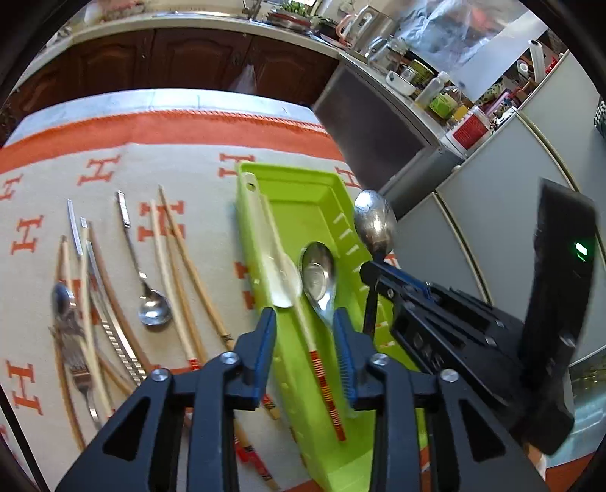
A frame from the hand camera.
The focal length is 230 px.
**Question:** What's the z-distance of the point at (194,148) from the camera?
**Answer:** 242 mm

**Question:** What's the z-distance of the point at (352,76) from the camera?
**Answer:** 661 mm

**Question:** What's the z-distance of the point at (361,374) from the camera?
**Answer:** 73 mm

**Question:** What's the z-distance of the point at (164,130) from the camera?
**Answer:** 236 mm

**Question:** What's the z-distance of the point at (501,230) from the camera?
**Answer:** 374 mm

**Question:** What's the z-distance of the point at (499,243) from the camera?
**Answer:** 382 mm

